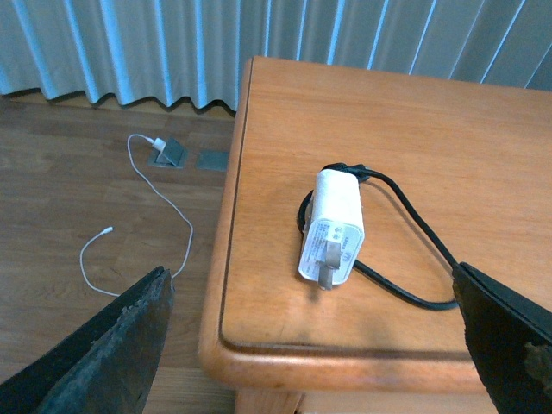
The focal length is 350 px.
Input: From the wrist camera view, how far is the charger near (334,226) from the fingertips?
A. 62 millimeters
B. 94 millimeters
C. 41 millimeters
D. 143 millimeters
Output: A.
